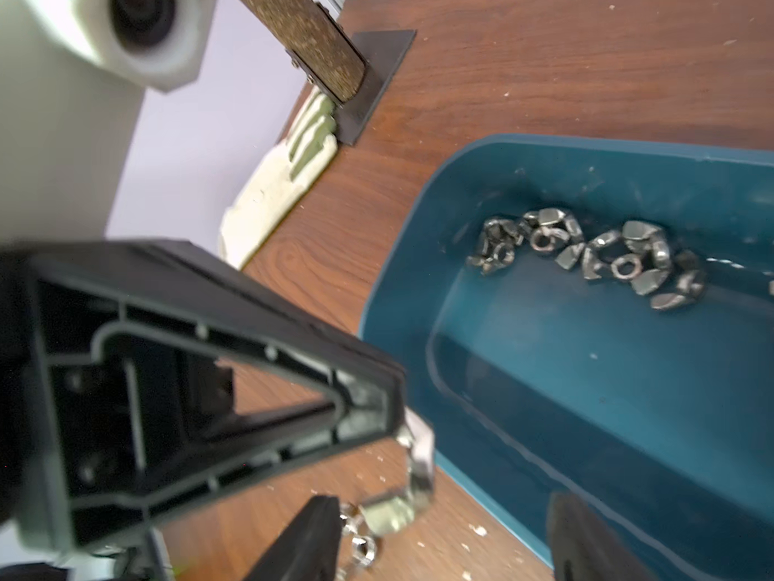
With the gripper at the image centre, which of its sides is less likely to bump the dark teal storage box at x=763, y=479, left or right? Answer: left
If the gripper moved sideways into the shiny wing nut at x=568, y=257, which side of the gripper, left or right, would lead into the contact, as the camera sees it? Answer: right
